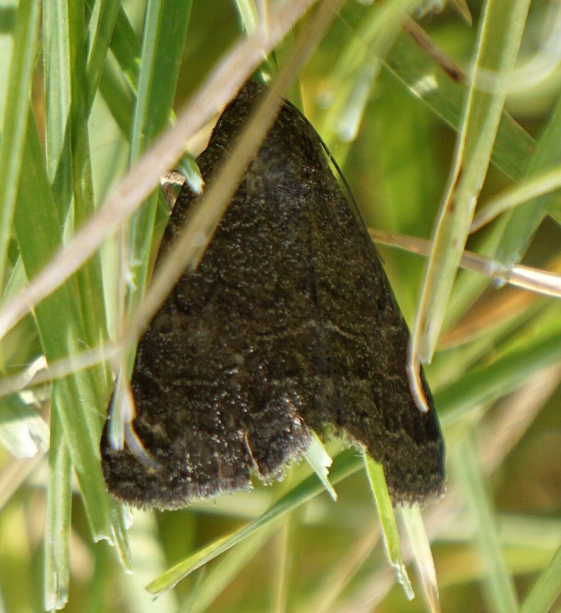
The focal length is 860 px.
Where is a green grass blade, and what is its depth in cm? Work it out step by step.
Position in the image: (60, 335)
Endpoints: (30, 124), (104, 537)
Span in pixels = √((104 - 30)² + (537 - 124)²) = 420 px
True span ≈ 1.4 cm
Depth = focal length · true span / span in pixels = 860 · 1.4 / 420 = 2.9 cm
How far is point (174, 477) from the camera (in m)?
0.03
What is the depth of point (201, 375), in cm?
2.9
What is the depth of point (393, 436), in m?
0.03
